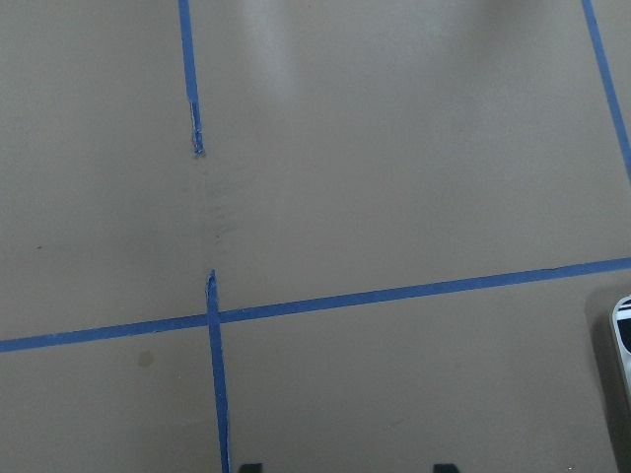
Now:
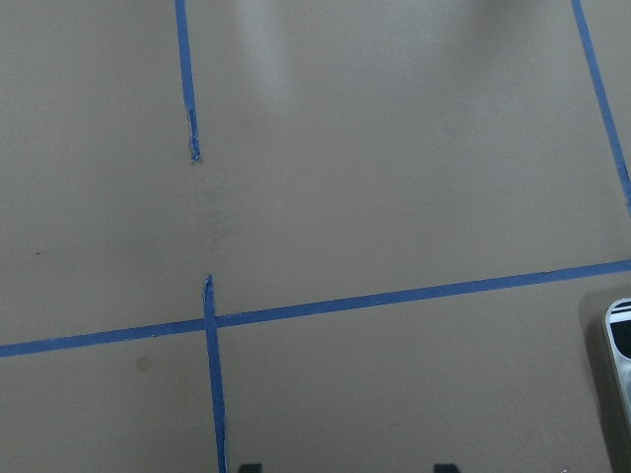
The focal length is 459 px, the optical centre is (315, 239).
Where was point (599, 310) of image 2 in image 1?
[606, 307]
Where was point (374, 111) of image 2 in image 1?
[379, 105]
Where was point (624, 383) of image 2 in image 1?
[630, 381]
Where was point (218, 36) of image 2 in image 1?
[221, 29]
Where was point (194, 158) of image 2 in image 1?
[197, 152]
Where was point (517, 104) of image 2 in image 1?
[524, 98]
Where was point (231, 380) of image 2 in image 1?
[234, 376]
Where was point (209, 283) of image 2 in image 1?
[212, 278]
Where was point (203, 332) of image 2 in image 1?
[206, 328]
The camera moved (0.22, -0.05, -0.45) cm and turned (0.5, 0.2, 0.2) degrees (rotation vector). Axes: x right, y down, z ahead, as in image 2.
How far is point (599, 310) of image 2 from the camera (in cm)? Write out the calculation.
In image 1: (606, 307)
Lens distortion: small
With the camera's turn undone = (606, 307) rotated by (-0.5, -0.2, -0.2) degrees = (604, 310)
Disparity in x = 604 − 599 = 5 px, too small to triangulate
Depth by eye ≈ 41.2 cm
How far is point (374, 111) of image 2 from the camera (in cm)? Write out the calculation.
In image 1: (379, 105)
Lens distortion: small
With the camera's turn undone = (379, 105) rotated by (-0.5, -0.2, -0.2) degrees = (377, 109)
Disparity in x = 377 − 374 = 3 px, too small to triangulate
Depth by eye ≈ 43.9 cm
